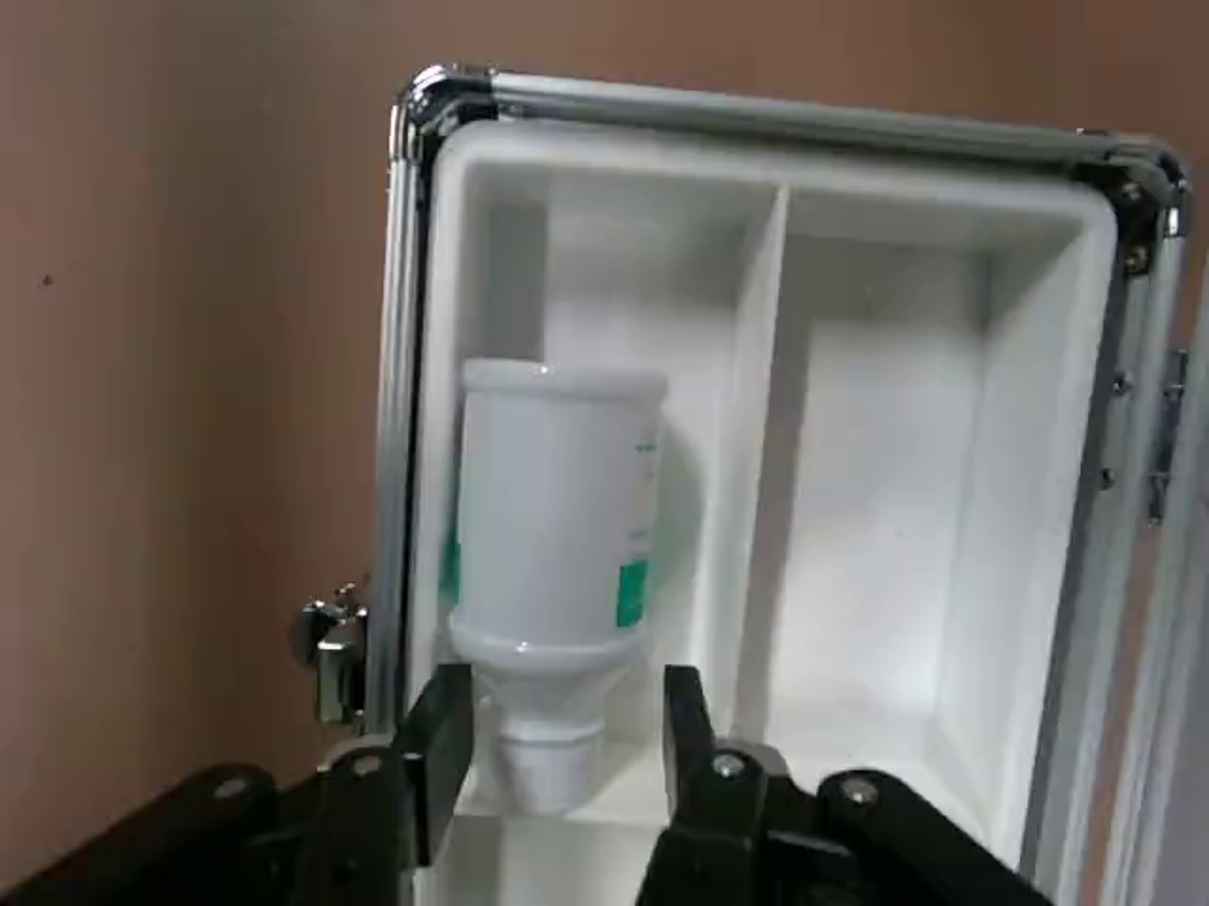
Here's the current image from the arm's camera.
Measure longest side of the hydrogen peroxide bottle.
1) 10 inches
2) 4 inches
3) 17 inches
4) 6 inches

2

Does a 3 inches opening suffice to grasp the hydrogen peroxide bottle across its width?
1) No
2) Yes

2

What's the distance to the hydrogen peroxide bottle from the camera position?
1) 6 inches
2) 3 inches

1

